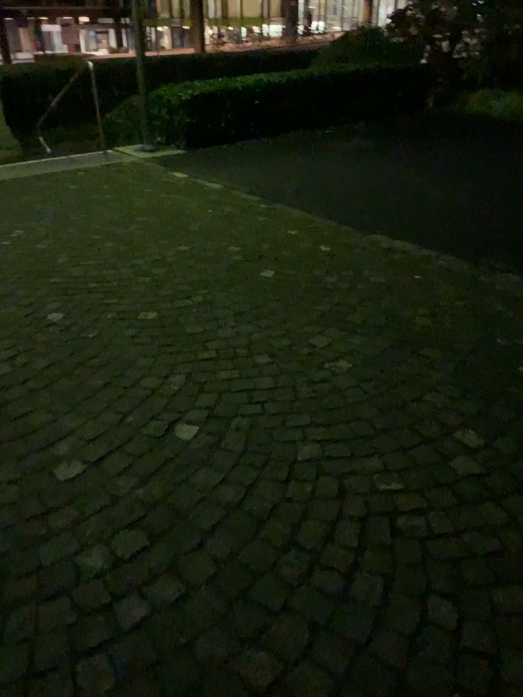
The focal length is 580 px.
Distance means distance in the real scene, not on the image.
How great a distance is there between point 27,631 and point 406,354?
70.6 inches

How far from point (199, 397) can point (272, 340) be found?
21.5 inches

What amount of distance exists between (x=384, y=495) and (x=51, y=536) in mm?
1000

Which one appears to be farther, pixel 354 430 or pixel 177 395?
pixel 177 395

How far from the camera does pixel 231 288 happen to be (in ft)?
10.6

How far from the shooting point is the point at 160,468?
1.94 meters

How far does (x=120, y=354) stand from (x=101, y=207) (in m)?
2.57

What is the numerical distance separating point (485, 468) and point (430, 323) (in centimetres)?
106

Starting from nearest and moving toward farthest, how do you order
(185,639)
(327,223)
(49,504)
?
(185,639) < (49,504) < (327,223)

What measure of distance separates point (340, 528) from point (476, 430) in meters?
0.69

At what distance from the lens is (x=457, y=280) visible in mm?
3305

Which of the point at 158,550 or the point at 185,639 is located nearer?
the point at 185,639

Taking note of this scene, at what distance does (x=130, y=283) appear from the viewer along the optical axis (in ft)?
11.0

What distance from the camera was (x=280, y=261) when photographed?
3.58m

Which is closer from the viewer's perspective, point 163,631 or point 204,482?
point 163,631

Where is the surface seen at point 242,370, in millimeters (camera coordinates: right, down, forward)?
(-76, 125, 2471)

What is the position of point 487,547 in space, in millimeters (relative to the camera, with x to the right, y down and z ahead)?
(633, 575, 1618)

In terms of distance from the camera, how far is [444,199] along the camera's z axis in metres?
4.72

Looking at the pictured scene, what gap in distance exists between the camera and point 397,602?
1.48 m

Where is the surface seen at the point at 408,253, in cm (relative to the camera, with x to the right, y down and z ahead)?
(94, -56, 369)

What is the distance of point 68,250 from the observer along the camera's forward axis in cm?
385

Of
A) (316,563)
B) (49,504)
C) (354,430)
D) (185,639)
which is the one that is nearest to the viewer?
(185,639)

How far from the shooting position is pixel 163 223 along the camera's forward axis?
4344 millimetres
